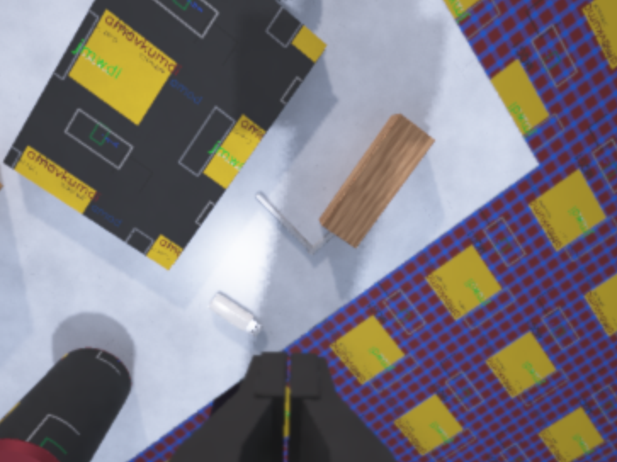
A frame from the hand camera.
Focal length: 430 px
<question>Estimate how far the book sits to the left or right of the gripper tips.
Options: right 9.1 centimeters | left 9.1 centimeters</question>
<answer>left 9.1 centimeters</answer>
<question>Estimate how far the plug sits to the left or right of the gripper tips.
Options: right 4.9 centimeters | left 4.9 centimeters</question>
<answer>left 4.9 centimeters</answer>
<question>Estimate how far the block at (376, 179) sits to the left or right of the gripper tips.
Options: right 6.0 centimeters | left 6.0 centimeters</question>
<answer>right 6.0 centimeters</answer>
<question>Estimate how far the can sits to the left or right of the gripper tips.
Options: left 15.3 centimeters | right 15.3 centimeters</question>
<answer>left 15.3 centimeters</answer>
<question>Estimate how far point (384, 22) sits to the left or right of the gripper tips.
Options: right 6.6 centimeters | left 6.6 centimeters</question>
<answer>right 6.6 centimeters</answer>
<question>Estimate how far point (67, 281) sits to the left or right of the gripper tips.
Options: right 18.7 centimeters | left 18.7 centimeters</question>
<answer>left 18.7 centimeters</answer>
<question>How far the fingers are from the hex key?
Options: 9.0 centimeters | 14.2 centimeters | 22.4 centimeters | 35.4 centimeters</question>
<answer>22.4 centimeters</answer>
<question>how far in front of the tool tip is the block at (376, 179), along the approach
Options: 20.5 centimeters | 13.0 centimeters | 8.3 centimeters | 5.2 centimeters</question>
<answer>20.5 centimeters</answer>
